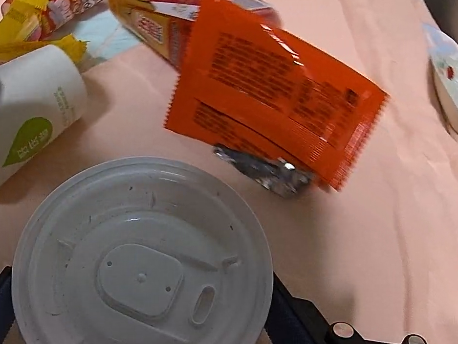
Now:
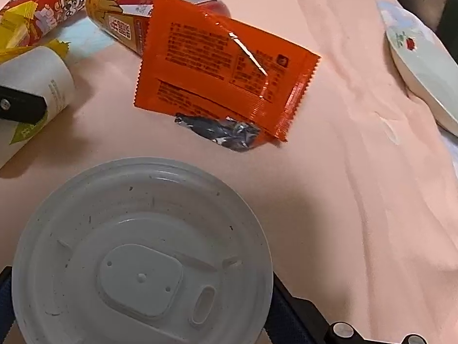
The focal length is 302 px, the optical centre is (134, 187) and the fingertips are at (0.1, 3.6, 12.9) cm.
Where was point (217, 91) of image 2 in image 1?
[270, 125]
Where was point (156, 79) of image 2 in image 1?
[195, 99]
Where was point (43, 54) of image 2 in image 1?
[51, 53]
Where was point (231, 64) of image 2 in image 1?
[292, 94]
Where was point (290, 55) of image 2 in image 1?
[359, 91]
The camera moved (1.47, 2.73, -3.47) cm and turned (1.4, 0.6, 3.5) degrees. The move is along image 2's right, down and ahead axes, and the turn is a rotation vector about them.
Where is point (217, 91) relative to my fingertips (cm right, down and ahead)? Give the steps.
Same point in image 1: (270, 125)
Lens distortion: too large to triangulate
Depth ≈ 17.7 cm
Right of the camera ≈ 5.1 cm
Down from the camera ≈ -5.9 cm
From the fingertips = (right, down, depth) - fingertips = (5.1, -5.9, 17.7) - (0.1, 3.6, 12.9) = (5.0, -9.5, 4.8) cm
Between the fingers? no
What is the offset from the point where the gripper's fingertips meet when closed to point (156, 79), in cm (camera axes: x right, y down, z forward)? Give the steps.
Same point in image 1: (195, 99)
Lens distortion: small
With the camera's turn undone = (195, 99) rotated by (-1.4, -0.6, -3.5) degrees = (186, 104)
Parallax in x = 186 - 156 = 30 px
Pixels from centre = 186 - 134 = 52 px
Depth = (focal length · move right - pixels from centre · move ahead) / parallax = (302 · 1.47 - 52 · (-3.47)) / 30 = (443.94 - (-180.44)) / 30 = 624.38 / 30 = 20.8 cm
Right of the camera ≈ 1.6 cm
Down from the camera ≈ -7.8 cm
From the fingertips = (right, down, depth) - fingertips = (1.6, -7.8, 20.8) - (0.1, 3.6, 12.9) = (1.5, -11.4, 7.9) cm
Between the fingers? no
